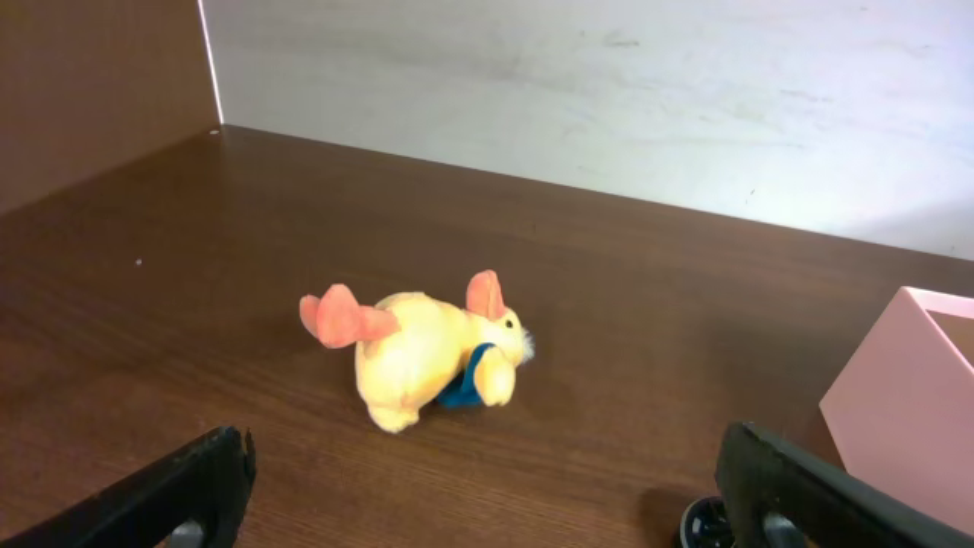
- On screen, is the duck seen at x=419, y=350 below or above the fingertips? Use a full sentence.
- The duck seen at x=419, y=350 appears above the fingertips in the shot.
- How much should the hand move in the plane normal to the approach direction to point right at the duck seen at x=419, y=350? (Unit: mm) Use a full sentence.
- To center the duck seen at x=419, y=350 on the tool axis, the gripper moves 38 mm left and 80 mm down.
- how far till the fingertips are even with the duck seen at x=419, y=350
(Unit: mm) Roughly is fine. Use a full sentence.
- For the fingertips to be even with the duck seen at x=419, y=350, the arm must advance 149 mm.
